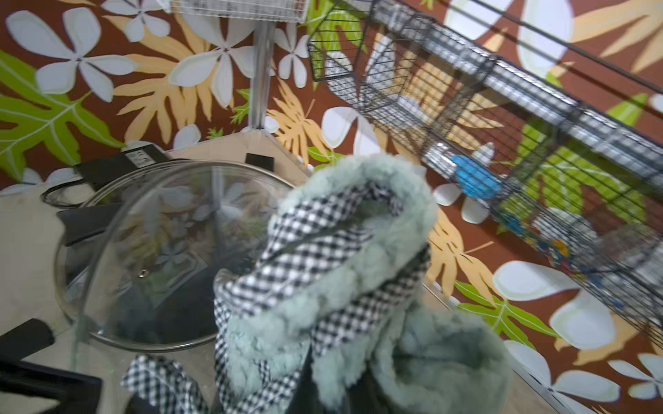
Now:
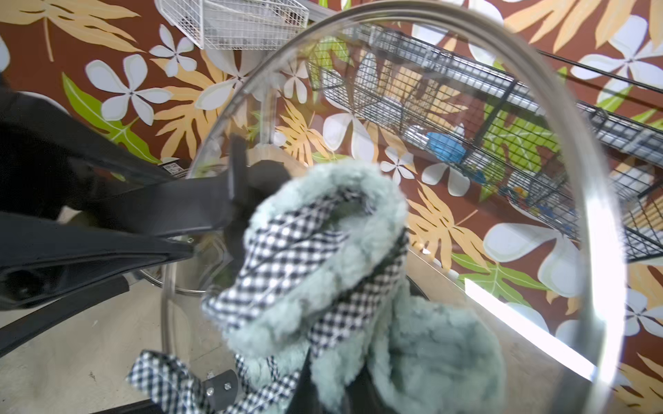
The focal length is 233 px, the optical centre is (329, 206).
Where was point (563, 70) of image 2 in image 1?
[641, 97]
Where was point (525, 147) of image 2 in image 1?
[568, 186]
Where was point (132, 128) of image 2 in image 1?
[84, 104]
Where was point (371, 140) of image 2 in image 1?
[378, 143]
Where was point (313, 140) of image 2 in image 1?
[310, 132]
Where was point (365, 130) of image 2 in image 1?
[372, 130]
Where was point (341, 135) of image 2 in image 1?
[343, 132]
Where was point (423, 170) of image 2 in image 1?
[436, 188]
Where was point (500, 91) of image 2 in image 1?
[552, 114]
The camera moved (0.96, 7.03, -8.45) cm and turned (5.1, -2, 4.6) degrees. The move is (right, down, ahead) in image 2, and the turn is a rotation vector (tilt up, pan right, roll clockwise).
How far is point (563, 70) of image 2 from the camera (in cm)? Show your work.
In image 1: (641, 97)
Lens distortion: small, but non-square pixels can throw off triangulation
Estimated depth: about 36.0 cm
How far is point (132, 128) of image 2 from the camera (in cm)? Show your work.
In image 1: (84, 104)
Lens distortion: small, but non-square pixels can throw off triangulation
Estimated depth: about 55.0 cm
